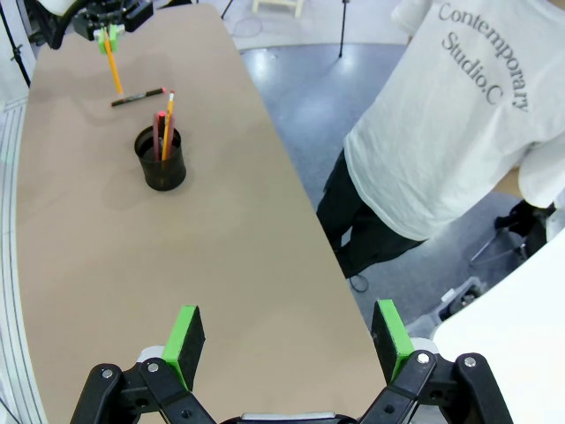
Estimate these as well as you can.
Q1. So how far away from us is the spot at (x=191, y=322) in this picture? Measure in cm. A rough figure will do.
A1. ~12 centimeters

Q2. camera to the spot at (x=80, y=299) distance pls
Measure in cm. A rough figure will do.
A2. ~47 centimeters

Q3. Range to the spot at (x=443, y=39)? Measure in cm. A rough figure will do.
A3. ~41 centimeters

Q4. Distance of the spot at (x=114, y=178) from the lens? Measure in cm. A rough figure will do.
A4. ~57 centimeters

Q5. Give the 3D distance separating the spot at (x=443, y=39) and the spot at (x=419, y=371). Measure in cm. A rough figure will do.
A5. ~52 centimeters

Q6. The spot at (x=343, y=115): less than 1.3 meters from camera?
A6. no

